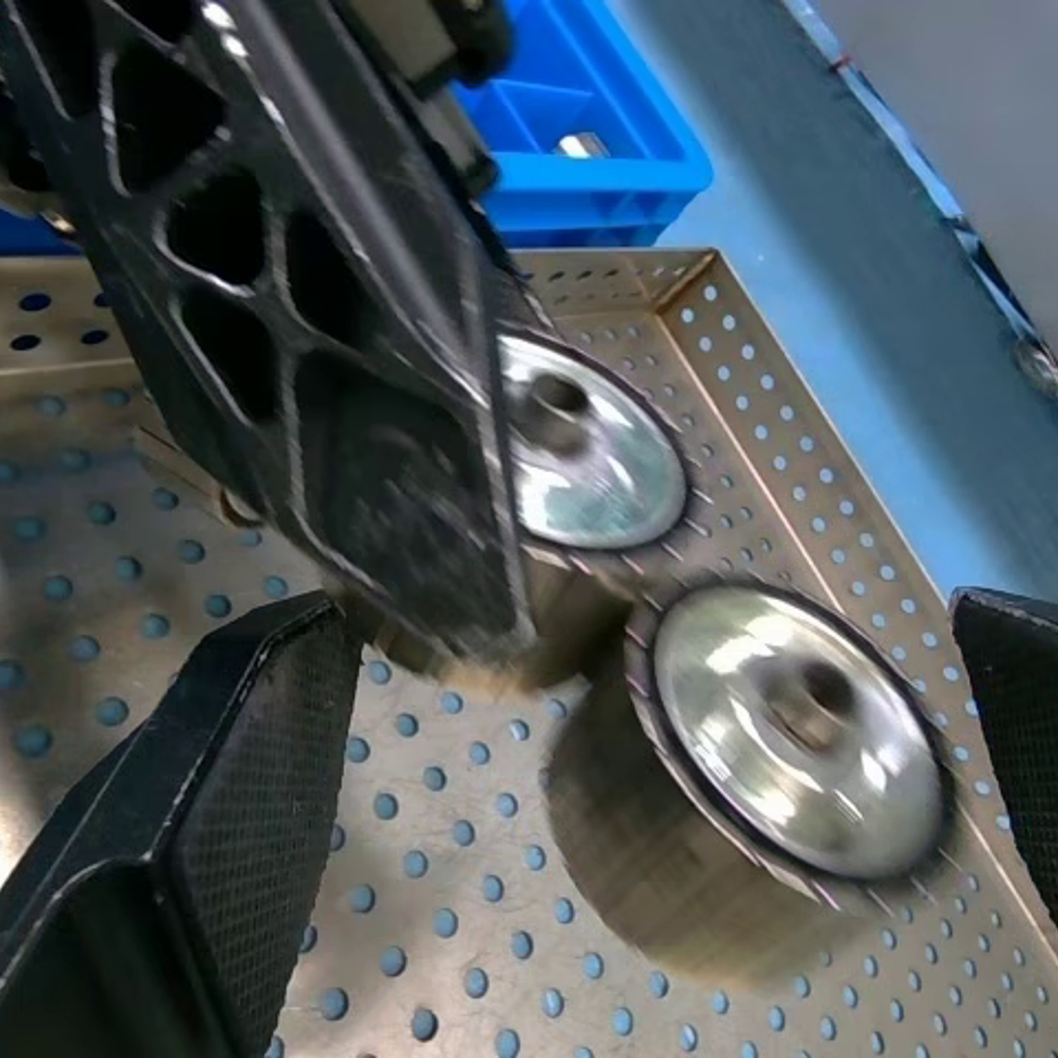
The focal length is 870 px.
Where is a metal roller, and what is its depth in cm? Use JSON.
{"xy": [752, 794], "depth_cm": 8.2}
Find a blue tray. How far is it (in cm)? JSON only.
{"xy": [576, 78], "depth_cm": 34.7}
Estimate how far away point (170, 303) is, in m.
0.070
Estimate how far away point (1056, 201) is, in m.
0.575
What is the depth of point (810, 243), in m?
0.477
